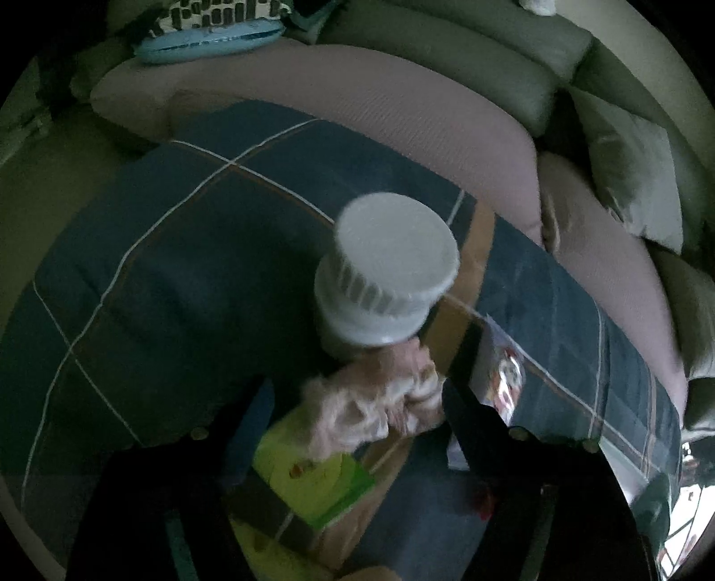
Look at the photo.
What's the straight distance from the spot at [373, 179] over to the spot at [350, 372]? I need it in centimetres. Approx. 17.9cm.
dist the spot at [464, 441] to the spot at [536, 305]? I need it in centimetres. Approx. 17.6cm.
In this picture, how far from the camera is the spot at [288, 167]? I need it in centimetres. Approx. 20.5cm.
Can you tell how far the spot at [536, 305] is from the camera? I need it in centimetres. Approx. 20.2cm.
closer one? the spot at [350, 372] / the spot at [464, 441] The spot at [464, 441].
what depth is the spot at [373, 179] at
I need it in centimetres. Approx. 22.5cm.
